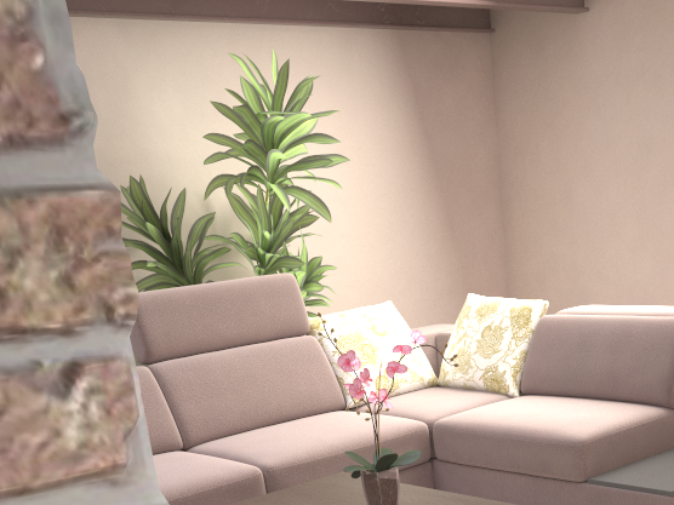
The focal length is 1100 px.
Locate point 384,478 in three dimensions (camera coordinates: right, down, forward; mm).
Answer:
(121, 605, 3059)

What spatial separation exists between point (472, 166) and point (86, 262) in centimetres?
635

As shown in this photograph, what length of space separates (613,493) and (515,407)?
747mm

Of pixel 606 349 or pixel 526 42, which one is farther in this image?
pixel 526 42

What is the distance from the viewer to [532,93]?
21.9 feet

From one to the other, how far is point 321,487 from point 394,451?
70cm

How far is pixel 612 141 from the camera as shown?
6.24 m

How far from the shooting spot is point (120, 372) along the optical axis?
0.53m

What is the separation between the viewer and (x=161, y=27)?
18.5 feet

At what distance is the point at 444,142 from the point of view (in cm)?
666

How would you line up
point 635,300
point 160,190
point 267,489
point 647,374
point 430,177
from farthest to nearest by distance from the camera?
point 430,177 > point 635,300 > point 160,190 > point 647,374 > point 267,489

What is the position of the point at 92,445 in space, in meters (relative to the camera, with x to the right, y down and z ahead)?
(-0.11, 0.09, 0.51)

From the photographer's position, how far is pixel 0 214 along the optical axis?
50 centimetres

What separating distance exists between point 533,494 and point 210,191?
2152 mm

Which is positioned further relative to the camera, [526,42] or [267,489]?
[526,42]

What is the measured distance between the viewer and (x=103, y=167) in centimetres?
540

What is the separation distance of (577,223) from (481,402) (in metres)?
2.20

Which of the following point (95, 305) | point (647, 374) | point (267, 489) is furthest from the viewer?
point (647, 374)

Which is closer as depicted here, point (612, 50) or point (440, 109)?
point (612, 50)

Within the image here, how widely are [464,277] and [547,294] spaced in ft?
1.64

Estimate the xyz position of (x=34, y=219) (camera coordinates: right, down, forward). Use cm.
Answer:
(-13, -1, 51)

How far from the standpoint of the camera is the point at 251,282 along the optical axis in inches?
188

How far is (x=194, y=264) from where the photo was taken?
208 inches
